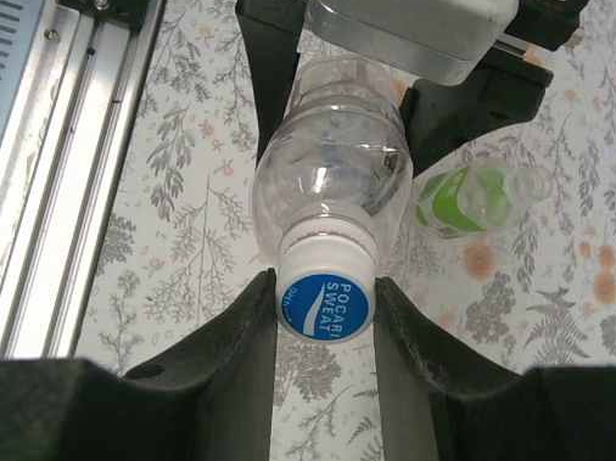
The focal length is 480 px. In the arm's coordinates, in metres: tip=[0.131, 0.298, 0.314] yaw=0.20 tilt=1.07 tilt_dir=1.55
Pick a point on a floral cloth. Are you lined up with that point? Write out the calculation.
Floral cloth: at (185, 226)
Spot straight below the gripper: (327, 285)
Offset right in the image ≈ -0.022 m
Offset up in the image ≈ 0.062 m
Image right, in the arm's axes = (cos(yaw), sin(yaw)) = (cos(0.20), sin(0.20)) = (0.980, 0.199)
Image up, in the arm's axes = (-sin(yaw), cos(yaw)) = (-0.199, 0.980)
Move = offset right × image right + offset up × image up = -0.022 × (0.980, 0.199) + 0.062 × (-0.199, 0.980) = (-0.034, 0.056) m
Goal = tip + move = (0.131, 0.298) + (-0.034, 0.056) = (0.097, 0.354) m
Length of the move = √((-0.034)² + 0.056²) = 0.066 m
Lined up (within 0.02 m)? 0.066 ≥ 0.02, so no
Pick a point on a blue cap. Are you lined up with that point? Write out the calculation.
Blue cap: at (326, 299)
Spot straight below the gripper: (327, 285)
Offset right in the image ≈ -0.006 m
Offset up in the image ≈ -0.004 m
Image right, in the arm's axes = (cos(yaw), sin(yaw)) = (cos(0.20), sin(0.20)) = (0.980, 0.199)
Image up, in the arm's axes = (-sin(yaw), cos(yaw)) = (-0.199, 0.980)
Move = offset right × image right + offset up × image up = -0.006 × (0.980, 0.199) + (-0.004) × (-0.199, 0.980) = (-0.005, -0.005) m
Goal = tip + move = (0.131, 0.298) + (-0.005, -0.005) = (0.126, 0.293) m
Length of the move = √((-0.005)² + (-0.005)²) = 0.007 m
Lined up (within 0.02 m)? 0.007 < 0.02, so yes
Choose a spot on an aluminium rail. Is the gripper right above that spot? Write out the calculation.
Aluminium rail: at (39, 117)
Spot straight below the gripper: (327, 285)
Offset right in the image ≈ -0.146 m
Offset up in the image ≈ 0.147 m
Image right, in the arm's axes = (cos(yaw), sin(yaw)) = (cos(0.20), sin(0.20)) = (0.980, 0.199)
Image up, in the arm's axes = (-sin(yaw), cos(yaw)) = (-0.199, 0.980)
Move = offset right × image right + offset up × image up = -0.146 × (0.980, 0.199) + 0.147 × (-0.199, 0.980) = (-0.172, 0.115) m
Goal = tip + move = (0.131, 0.298) + (-0.172, 0.115) = (-0.041, 0.413) m
Length of the move = √((-0.172)² + 0.115²) = 0.207 m
Lined up (within 0.02 m)? 0.207 ≥ 0.02, so no
